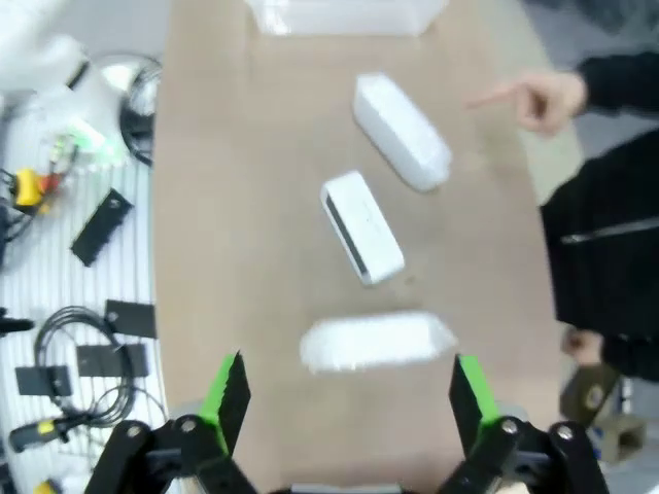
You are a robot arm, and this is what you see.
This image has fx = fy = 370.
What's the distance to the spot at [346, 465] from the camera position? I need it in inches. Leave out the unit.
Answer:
18.3
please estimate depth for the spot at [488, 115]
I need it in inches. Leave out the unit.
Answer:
22.1
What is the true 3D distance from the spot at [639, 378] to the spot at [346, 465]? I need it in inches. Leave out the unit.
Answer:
20.8
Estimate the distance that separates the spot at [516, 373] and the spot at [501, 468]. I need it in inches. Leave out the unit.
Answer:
20.1
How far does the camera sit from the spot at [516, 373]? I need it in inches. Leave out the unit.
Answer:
19.8
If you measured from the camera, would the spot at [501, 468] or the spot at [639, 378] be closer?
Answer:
spot at [501, 468]
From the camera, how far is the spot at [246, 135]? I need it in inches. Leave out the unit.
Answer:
20.6
